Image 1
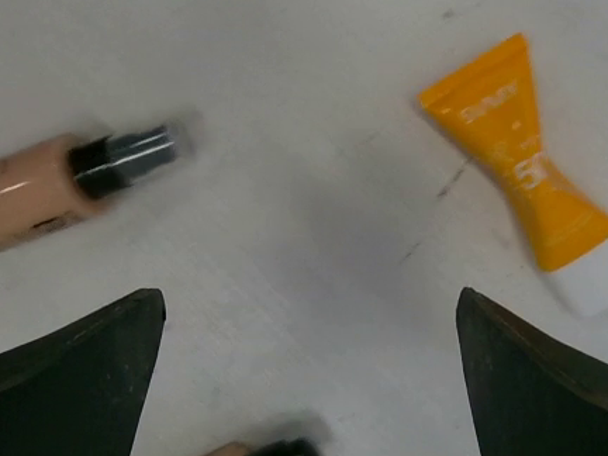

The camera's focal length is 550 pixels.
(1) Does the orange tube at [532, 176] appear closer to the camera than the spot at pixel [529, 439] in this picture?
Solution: No.
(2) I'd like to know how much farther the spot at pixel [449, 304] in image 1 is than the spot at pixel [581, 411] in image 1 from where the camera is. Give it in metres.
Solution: Roughly 0.163 metres.
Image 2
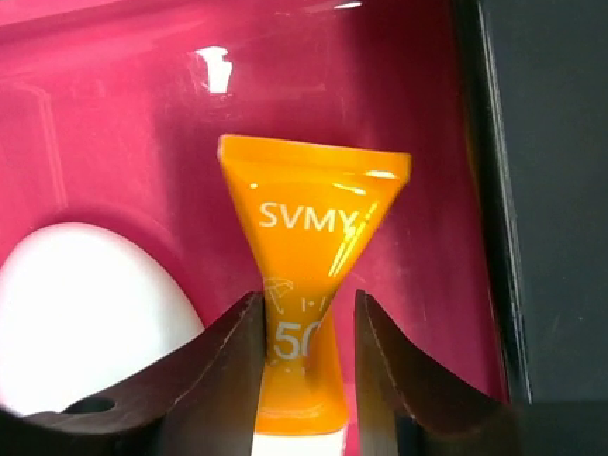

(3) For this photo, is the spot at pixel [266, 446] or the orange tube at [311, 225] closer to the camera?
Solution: The orange tube at [311, 225].
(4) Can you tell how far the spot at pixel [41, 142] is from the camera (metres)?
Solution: Roughly 0.149 metres.
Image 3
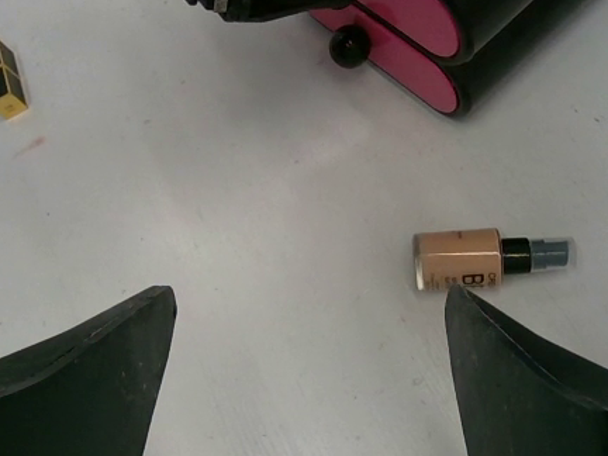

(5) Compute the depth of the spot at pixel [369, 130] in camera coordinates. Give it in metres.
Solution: Roughly 0.409 metres.
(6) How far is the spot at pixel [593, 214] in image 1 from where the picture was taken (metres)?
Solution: Roughly 0.206 metres.
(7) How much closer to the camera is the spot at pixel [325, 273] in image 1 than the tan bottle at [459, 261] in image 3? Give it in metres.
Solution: 0.081 metres.
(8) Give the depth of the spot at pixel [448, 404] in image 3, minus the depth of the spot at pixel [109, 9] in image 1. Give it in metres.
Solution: 0.083 metres.
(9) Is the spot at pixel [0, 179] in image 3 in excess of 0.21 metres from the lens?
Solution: Yes.
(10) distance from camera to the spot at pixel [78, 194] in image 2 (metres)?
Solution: Roughly 0.154 metres.
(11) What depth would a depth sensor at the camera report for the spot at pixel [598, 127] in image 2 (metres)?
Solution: Roughly 0.117 metres.
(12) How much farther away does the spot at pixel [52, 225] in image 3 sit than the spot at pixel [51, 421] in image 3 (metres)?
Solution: Roughly 0.362 metres.
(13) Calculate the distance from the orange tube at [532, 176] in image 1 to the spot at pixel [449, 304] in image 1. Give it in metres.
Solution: Roughly 0.067 metres.
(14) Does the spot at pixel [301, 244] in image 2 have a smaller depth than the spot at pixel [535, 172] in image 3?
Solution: Yes.
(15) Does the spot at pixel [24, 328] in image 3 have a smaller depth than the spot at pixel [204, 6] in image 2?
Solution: No.
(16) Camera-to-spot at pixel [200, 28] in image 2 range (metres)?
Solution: Roughly 0.141 metres.
